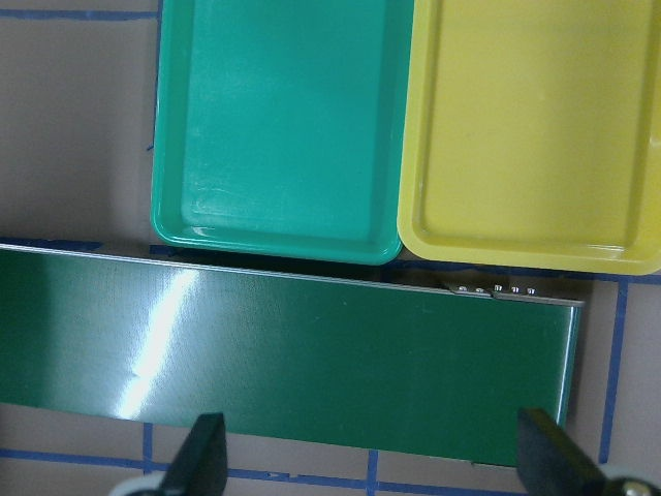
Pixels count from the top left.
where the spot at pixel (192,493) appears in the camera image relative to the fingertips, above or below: below
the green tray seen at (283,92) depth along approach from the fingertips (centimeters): 34.3
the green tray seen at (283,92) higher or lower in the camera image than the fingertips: higher
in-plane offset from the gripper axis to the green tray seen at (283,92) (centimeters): left by 6.2 / up by 17.7
